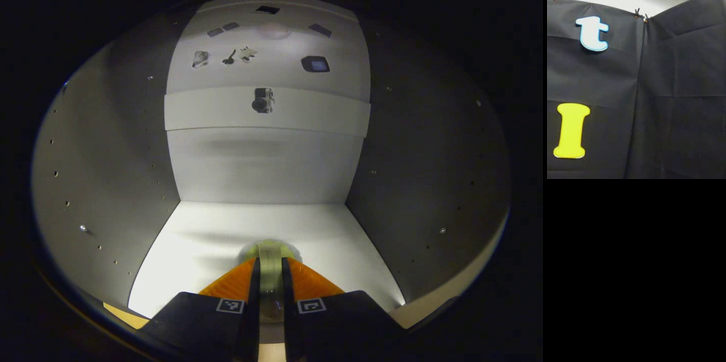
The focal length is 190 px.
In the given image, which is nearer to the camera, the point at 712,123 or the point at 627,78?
the point at 712,123

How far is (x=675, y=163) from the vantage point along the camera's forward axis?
2.470 feet

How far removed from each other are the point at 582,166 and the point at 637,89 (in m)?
0.60

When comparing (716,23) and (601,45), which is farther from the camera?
(601,45)

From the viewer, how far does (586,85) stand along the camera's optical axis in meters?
0.95

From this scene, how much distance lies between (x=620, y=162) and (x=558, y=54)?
779mm

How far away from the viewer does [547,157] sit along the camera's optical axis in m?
0.78

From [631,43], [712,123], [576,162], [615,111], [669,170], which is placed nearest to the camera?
[712,123]

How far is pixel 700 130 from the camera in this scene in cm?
71.1

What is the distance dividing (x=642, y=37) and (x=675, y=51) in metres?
0.34

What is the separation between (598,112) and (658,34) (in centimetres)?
64.8

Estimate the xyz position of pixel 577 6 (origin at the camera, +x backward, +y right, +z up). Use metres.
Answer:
(-1.008, -0.319, 0.622)

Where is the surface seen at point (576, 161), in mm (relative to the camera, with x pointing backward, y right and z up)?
(-851, -315, -430)

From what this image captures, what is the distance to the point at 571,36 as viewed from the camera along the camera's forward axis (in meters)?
0.93

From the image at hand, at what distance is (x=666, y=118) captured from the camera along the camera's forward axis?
876 mm

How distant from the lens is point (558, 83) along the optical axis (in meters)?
0.86

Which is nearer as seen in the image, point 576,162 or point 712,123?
point 712,123

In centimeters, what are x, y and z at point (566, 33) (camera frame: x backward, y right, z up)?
(-91.9, -35.9, 37.2)

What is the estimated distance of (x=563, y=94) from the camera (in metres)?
0.87

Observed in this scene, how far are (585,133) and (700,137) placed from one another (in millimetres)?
583

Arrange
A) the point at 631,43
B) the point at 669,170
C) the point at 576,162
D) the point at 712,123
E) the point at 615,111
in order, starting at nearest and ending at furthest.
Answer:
the point at 712,123, the point at 669,170, the point at 576,162, the point at 615,111, the point at 631,43

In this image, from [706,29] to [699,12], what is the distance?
0.480 ft

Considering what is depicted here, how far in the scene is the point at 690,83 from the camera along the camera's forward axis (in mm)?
820
